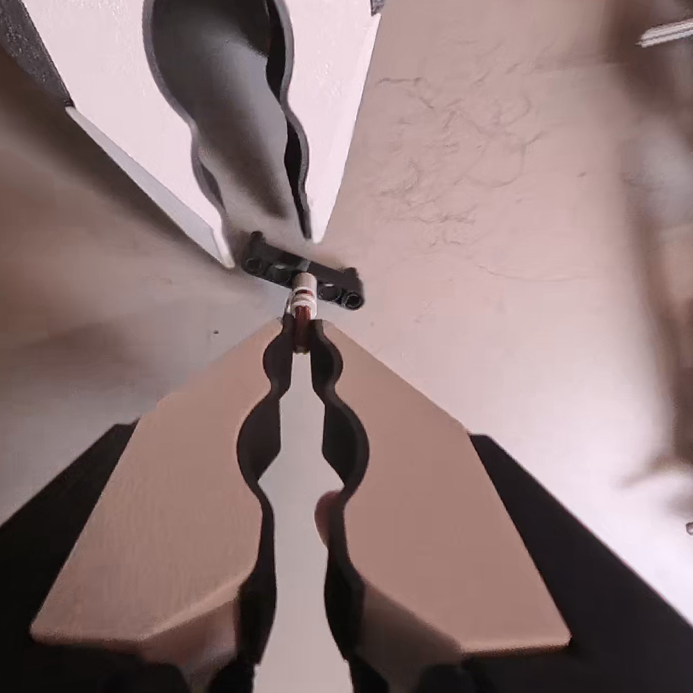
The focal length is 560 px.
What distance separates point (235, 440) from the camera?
0.297 feet

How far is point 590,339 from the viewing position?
20.4cm

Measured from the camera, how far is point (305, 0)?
0.395ft

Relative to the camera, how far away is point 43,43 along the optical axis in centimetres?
11.0

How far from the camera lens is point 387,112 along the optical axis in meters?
0.18

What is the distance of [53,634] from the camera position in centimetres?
6.0

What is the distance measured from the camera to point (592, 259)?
20.0 centimetres

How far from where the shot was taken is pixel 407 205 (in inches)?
7.40

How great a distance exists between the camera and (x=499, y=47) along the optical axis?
0.609 ft
